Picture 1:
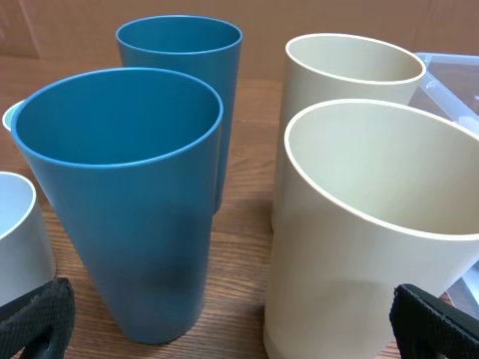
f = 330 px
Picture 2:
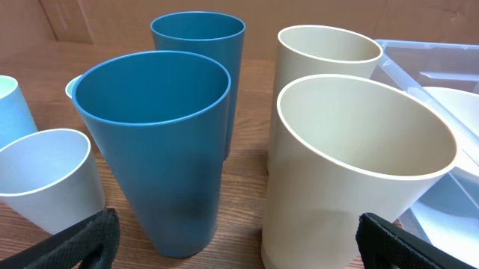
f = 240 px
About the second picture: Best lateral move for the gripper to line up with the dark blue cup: left.
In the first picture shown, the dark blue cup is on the left.
